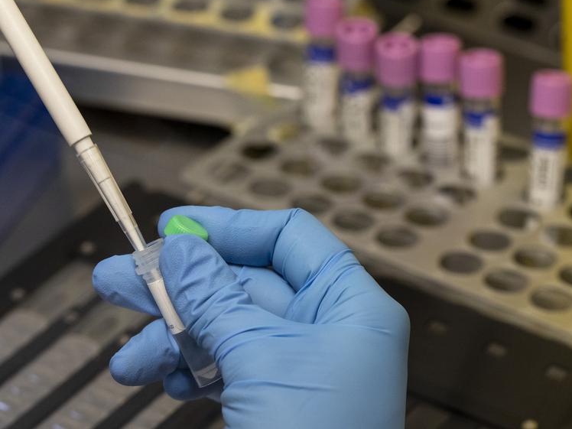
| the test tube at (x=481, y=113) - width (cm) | 1.4 |
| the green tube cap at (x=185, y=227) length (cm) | 1.2 |
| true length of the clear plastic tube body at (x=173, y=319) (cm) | 4.3 |
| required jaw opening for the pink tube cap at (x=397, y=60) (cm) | 1.6 |
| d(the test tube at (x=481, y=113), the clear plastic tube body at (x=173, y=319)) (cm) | 20.1 |
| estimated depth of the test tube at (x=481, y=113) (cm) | 61.5 |
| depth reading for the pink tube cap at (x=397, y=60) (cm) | 62.3 |
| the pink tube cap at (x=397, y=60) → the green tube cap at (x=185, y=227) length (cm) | 18.7 |
